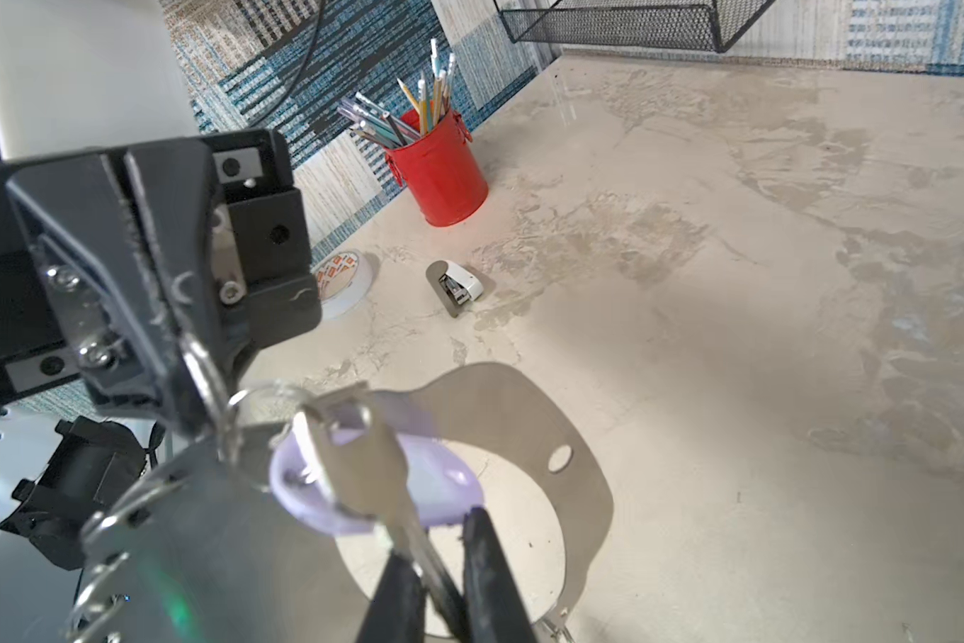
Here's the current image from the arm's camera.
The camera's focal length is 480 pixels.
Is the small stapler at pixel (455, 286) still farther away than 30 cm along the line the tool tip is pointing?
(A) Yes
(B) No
A
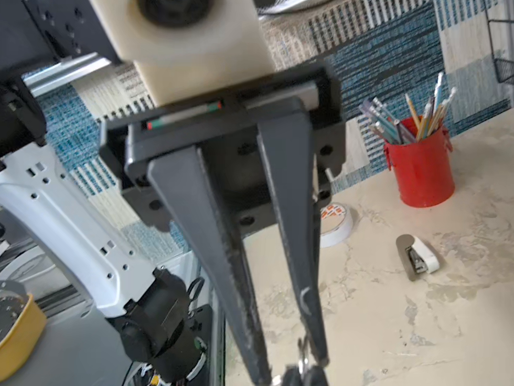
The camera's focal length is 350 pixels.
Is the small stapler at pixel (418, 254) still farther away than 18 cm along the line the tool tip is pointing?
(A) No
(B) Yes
B
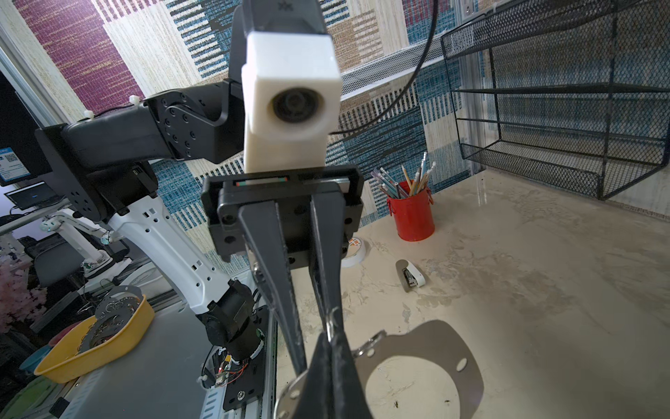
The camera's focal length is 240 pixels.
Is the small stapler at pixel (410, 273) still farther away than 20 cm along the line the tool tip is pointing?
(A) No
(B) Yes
B
